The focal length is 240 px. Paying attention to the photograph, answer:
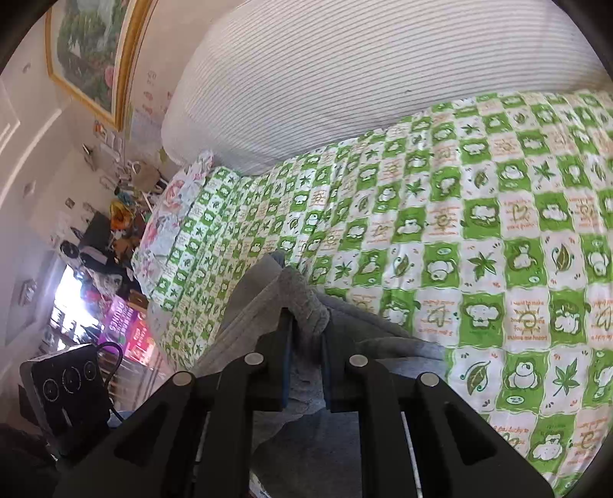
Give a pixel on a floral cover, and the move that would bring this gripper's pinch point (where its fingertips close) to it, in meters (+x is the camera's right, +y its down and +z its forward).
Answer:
(172, 214), offset (-0.367, -0.142, 0.453)

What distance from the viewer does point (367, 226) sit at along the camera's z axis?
0.914ft

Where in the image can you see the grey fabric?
(302, 294)

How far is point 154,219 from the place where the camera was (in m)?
0.581

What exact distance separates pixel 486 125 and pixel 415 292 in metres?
0.233

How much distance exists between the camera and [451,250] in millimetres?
181

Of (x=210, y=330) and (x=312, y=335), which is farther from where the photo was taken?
(x=210, y=330)

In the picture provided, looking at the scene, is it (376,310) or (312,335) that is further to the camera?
(376,310)

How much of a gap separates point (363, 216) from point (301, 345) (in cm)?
21.9

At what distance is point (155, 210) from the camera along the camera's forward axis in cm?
60.3

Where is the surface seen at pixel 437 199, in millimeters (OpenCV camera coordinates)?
(139, -56, 214)

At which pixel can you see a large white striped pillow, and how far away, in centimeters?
[364, 77], 33.6 centimeters

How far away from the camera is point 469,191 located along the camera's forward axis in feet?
0.613

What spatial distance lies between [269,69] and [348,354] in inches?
20.60

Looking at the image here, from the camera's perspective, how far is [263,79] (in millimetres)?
407

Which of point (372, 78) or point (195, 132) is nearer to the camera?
point (372, 78)

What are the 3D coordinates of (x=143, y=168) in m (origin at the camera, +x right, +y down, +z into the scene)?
(-1.247, -0.653, 1.450)

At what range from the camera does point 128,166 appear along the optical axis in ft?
5.093

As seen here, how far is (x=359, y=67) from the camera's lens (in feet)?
1.056

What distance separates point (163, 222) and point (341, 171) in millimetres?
497
